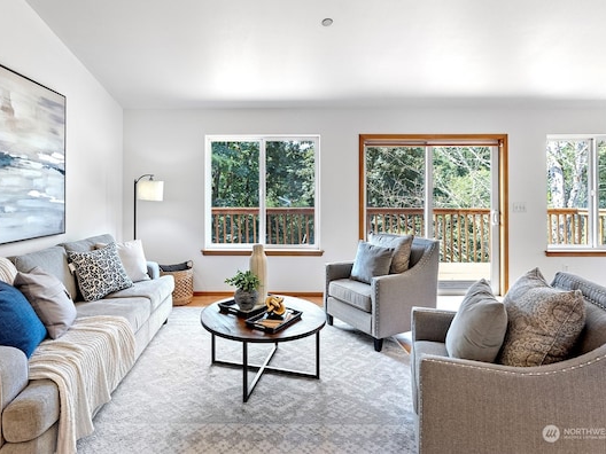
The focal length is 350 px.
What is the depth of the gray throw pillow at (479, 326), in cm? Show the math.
Endpoints: (486, 281), (451, 357)
Physical size ≈ 34.9 cm
Size in the image = √((486 − 451)² + (357 − 281)²) = 84 px
Distance = focal length × physical size / size in the image = 350 × 34.9 / 84 = 145.4 cm
